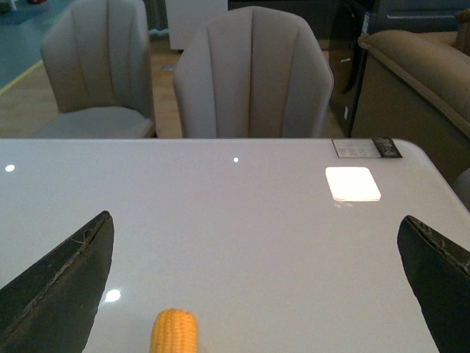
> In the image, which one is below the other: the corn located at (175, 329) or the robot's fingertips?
the corn located at (175, 329)
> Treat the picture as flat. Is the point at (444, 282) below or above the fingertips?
below
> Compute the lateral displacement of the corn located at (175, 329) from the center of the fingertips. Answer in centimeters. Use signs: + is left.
+6.2
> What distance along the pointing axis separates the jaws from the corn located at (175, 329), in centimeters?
14.2
